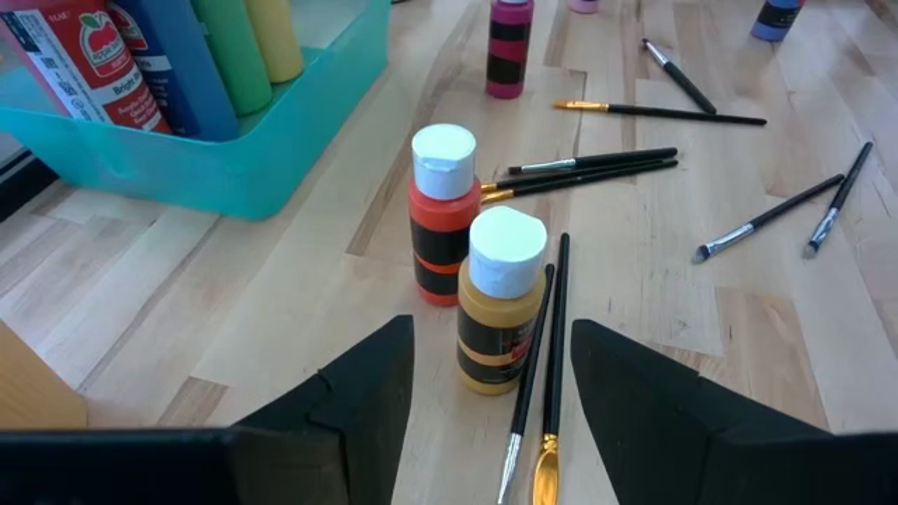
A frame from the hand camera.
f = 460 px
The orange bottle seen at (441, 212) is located 10.5 cm from the end effector's fingertips.
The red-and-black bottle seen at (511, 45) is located 32.3 cm from the end effector's fingertips.
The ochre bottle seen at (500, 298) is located 6.2 cm from the end effector's fingertips.
